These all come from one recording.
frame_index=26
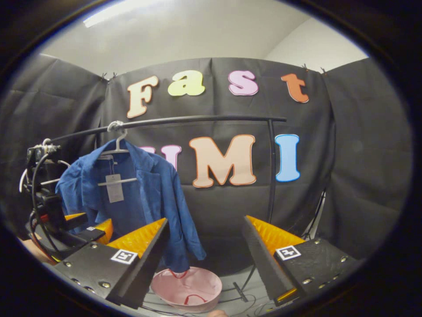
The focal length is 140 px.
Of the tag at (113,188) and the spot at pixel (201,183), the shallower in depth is the tag at (113,188).
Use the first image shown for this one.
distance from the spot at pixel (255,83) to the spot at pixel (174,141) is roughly 661 mm
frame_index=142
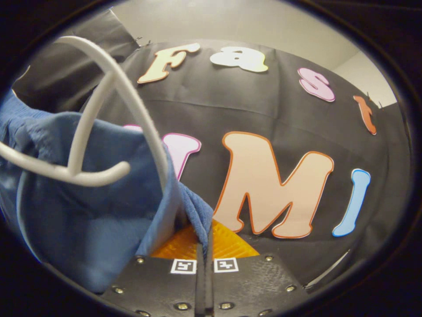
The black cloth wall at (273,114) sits 382 mm from the camera.
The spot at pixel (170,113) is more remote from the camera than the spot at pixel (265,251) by 152 mm.
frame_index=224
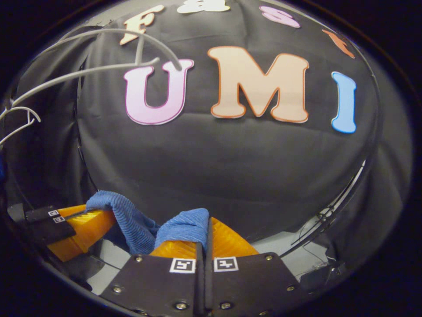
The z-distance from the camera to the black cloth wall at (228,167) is 507 mm.
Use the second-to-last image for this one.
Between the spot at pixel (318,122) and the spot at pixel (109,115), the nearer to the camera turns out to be the spot at pixel (318,122).
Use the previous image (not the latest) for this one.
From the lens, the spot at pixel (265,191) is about 328 mm away.
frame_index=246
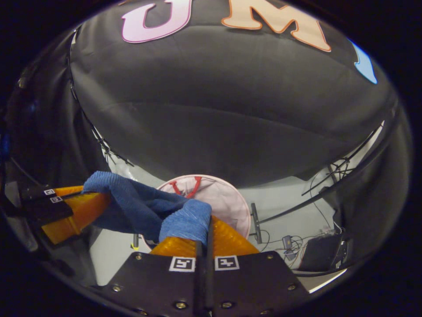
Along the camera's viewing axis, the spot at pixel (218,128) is 510 mm out.
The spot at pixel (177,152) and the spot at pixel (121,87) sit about 451 mm from each other.
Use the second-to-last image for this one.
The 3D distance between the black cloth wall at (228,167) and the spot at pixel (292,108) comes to 337 mm.
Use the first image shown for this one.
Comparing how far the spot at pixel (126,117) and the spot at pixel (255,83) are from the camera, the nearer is the spot at pixel (255,83).
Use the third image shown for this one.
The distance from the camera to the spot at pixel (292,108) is 388 mm.
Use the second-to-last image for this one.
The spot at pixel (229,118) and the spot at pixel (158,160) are 325 mm apart.
